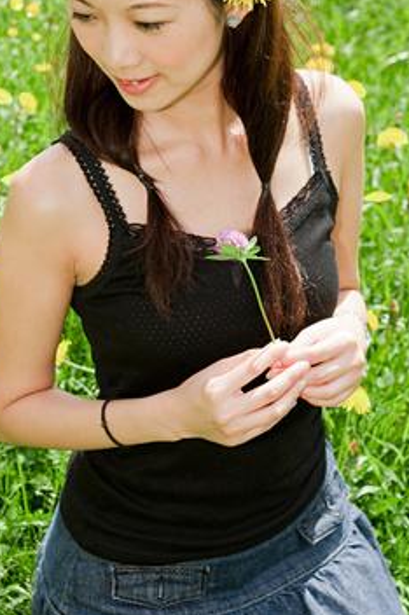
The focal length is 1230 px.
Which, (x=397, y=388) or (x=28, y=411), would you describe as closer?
(x=28, y=411)

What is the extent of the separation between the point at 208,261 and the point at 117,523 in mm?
433

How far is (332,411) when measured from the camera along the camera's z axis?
2.40 meters

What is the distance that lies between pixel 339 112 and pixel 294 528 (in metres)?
0.66

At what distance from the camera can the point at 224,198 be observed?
180 centimetres

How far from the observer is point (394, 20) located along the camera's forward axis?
3.55 metres

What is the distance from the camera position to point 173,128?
181cm

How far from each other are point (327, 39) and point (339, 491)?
1.76m

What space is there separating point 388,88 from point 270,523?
5.59 ft

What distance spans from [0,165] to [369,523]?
1.17 metres

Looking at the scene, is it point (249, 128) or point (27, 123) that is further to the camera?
point (27, 123)

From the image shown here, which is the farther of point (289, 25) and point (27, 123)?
point (27, 123)

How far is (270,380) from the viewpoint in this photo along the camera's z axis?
163cm

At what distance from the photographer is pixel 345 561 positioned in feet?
6.47

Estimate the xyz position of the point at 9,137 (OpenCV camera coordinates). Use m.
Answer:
(-0.45, -0.40, 2.85)

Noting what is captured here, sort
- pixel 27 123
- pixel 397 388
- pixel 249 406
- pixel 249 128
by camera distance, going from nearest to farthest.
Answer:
pixel 249 406, pixel 249 128, pixel 397 388, pixel 27 123

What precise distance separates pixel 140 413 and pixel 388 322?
0.92 m

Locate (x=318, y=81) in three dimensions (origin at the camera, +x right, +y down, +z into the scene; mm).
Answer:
(180, -356, 1953)

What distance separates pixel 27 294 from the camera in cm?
172

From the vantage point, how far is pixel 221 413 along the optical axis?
155 centimetres

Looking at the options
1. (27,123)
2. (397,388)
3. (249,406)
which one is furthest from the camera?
(27,123)

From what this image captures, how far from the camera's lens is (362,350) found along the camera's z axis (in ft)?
5.95

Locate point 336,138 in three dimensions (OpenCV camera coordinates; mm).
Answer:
(205, -263, 1934)
